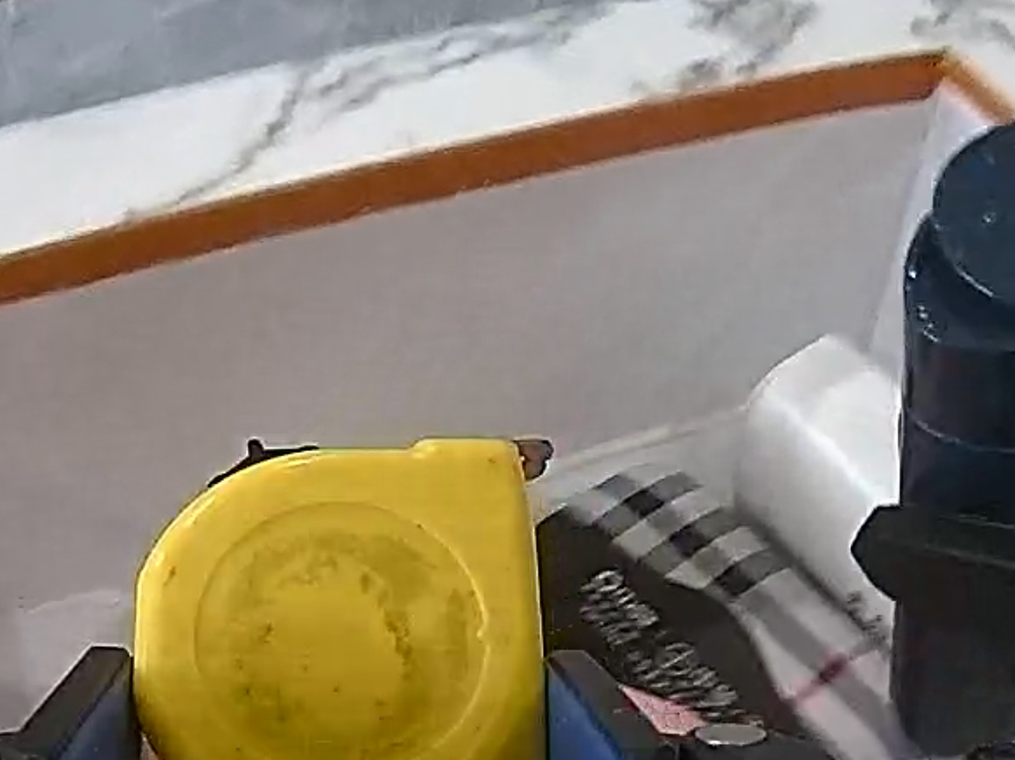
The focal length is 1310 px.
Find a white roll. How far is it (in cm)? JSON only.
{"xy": [827, 428], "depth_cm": 28.3}
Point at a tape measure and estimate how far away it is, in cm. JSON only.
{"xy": [341, 650], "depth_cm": 14.6}
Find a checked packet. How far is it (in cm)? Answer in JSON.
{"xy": [713, 586], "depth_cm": 29.4}
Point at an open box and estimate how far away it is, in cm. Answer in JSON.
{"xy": [311, 228], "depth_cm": 26.7}
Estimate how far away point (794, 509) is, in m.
0.293
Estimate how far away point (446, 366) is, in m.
0.306
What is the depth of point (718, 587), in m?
0.294
